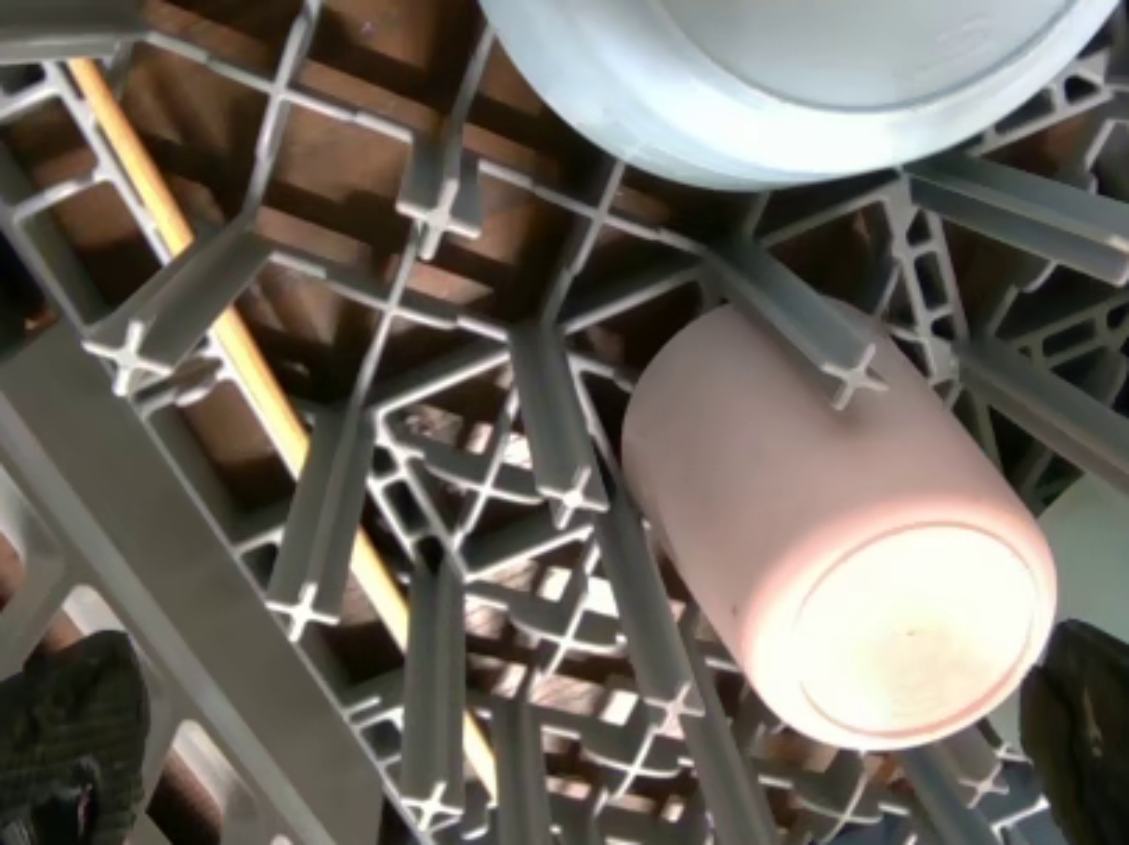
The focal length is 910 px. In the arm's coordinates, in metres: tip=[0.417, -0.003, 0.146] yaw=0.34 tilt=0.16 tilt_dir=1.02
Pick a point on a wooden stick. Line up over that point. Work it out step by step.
Wooden stick: pixel (280, 419)
Going straight down, the gripper lands at: (506, 345)
Error right in the picture ≈ -0.057 m
Error up in the picture ≈ -0.020 m
Picture right, in the arm's axes = (cos(yaw), sin(yaw)) = (cos(0.34), sin(0.34)) = (0.943, 0.333)
Picture up, in the arm's axes = (-sin(yaw), cos(yaw)) = (-0.333, 0.943)
Move = error right × picture right + error up × picture up = -0.057 × (0.943, 0.333) + (-0.020) × (-0.333, 0.943) = (-0.047, -0.038) m
Target = tip + move = (0.417, -0.003) + (-0.047, -0.038) = (0.370, -0.041) m
Distance to move = √((-0.047)² + (-0.038)²) = 0.060 m
Lined up before moving (within 0.02 m)? 0.060 ≥ 0.02, so no
